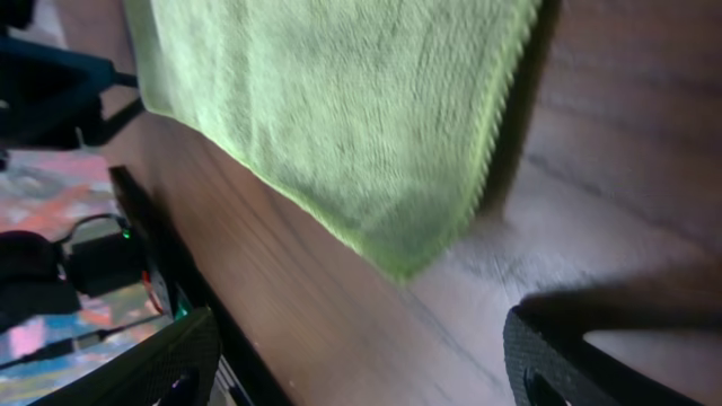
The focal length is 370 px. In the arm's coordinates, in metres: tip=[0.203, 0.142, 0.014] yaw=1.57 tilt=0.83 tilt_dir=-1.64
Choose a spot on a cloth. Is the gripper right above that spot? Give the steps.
Cloth: pixel (344, 91)
Spot straight below the gripper: (435, 285)
Gap right in the picture ≈ -0.041 m
Gap up in the picture ≈ 0.057 m
Picture right, in the arm's axes = (cos(yaw), sin(yaw)) = (cos(1.57), sin(1.57)) = (0.001, 1.000)
Picture up, in the arm's axes = (-sin(yaw), cos(yaw)) = (-1.000, 0.001)
Move = gap right * picture right + gap up * picture up = -0.041 * (0.001, 1.000) + 0.057 * (-1.000, 0.001) = (-0.057, -0.041) m
Target = tip + move = (0.203, 0.142) + (-0.057, -0.041) = (0.146, 0.101) m
Length of the move = sqrt((-0.057)^2 + (-0.041)^2) = 0.070 m
Lined up (within 0.02 m)? 0.070 >= 0.02, so no
